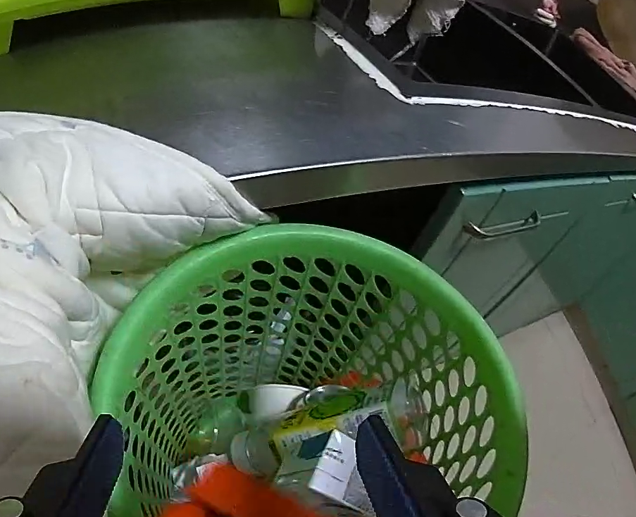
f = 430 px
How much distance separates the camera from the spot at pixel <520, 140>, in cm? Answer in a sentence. The spot at pixel <520, 140> sits 36 centimetres from the camera.
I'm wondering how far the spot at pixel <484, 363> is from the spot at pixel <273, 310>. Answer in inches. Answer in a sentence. The segment joining the spot at pixel <273, 310> and the spot at pixel <484, 363> has a length of 7 inches.
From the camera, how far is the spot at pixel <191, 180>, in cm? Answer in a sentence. Along the camera's viewing axis, the spot at pixel <191, 180> is 22 centimetres out.
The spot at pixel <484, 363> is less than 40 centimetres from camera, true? Yes
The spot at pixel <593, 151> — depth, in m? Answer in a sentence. The depth of the spot at pixel <593, 151> is 0.41 metres.
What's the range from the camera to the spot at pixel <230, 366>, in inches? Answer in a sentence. From the viewpoint of this photo, the spot at pixel <230, 366> is 15 inches away.
